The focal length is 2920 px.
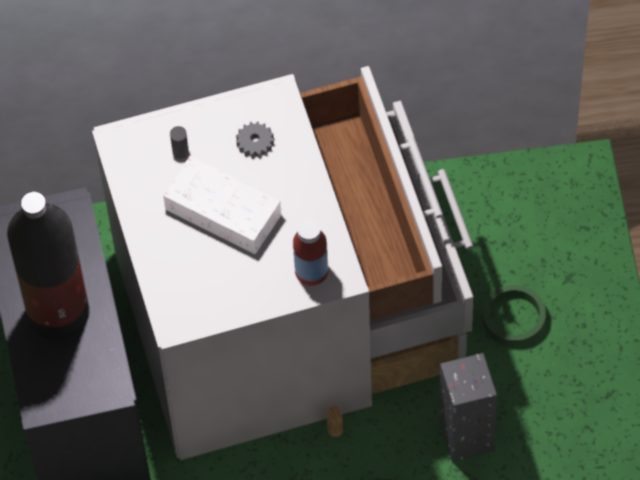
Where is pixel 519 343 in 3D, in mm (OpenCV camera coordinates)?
(298, 155, 4362)

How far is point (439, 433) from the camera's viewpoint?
4.308 m

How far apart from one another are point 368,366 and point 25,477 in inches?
21.06

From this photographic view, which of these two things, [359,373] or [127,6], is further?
[127,6]

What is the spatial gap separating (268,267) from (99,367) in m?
0.272

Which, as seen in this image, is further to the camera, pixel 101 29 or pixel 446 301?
pixel 101 29

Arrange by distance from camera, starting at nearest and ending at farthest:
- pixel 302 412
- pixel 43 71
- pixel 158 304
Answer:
pixel 158 304 < pixel 302 412 < pixel 43 71

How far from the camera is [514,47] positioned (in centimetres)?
474.7

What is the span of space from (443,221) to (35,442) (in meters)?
0.670

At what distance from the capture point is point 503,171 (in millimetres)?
4520

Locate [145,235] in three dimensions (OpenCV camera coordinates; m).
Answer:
(-0.243, -0.006, 4.067)

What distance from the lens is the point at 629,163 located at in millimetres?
5515

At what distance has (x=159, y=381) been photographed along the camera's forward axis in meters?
4.206

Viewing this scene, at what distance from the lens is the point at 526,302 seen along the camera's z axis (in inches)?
173.58

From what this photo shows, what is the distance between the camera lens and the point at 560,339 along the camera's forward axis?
437.7 cm

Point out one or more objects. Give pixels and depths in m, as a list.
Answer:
- bottle (310, 253): 3.945 m

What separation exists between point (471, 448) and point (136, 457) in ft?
1.615

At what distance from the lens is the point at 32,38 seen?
454.5cm
